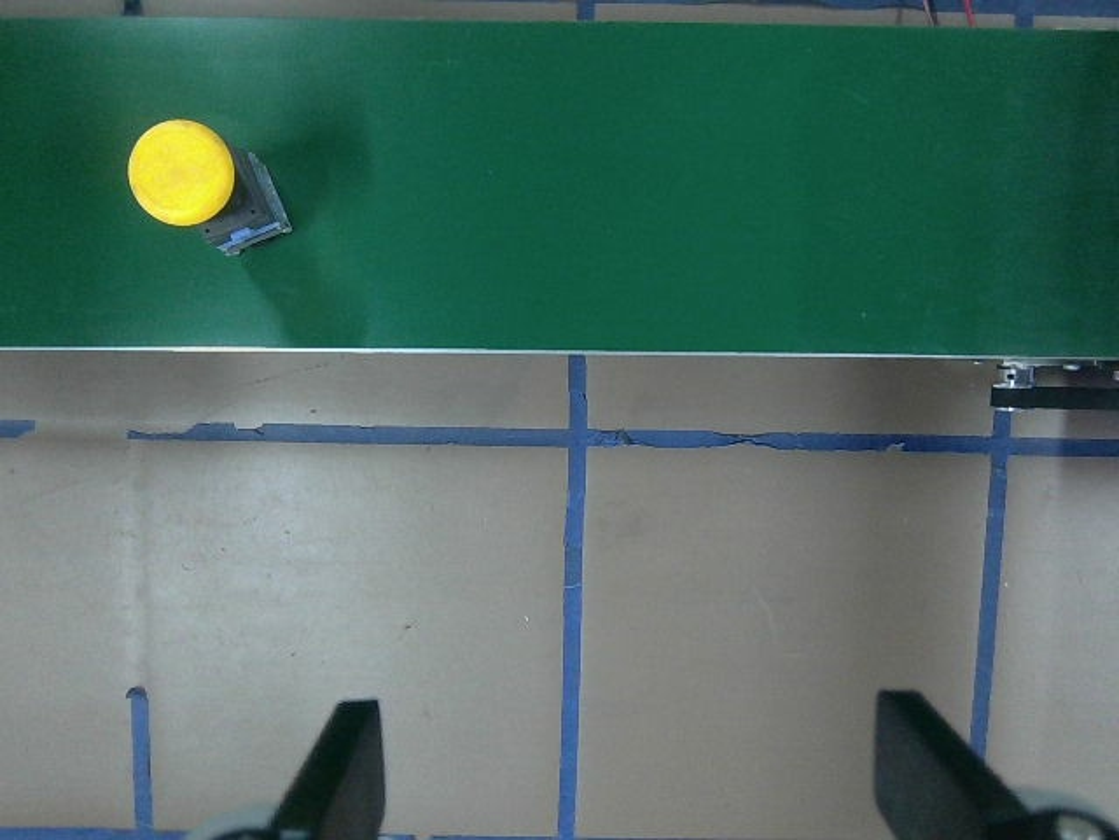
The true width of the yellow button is 3.9 centimeters.
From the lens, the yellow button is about 31.2 centimeters away.
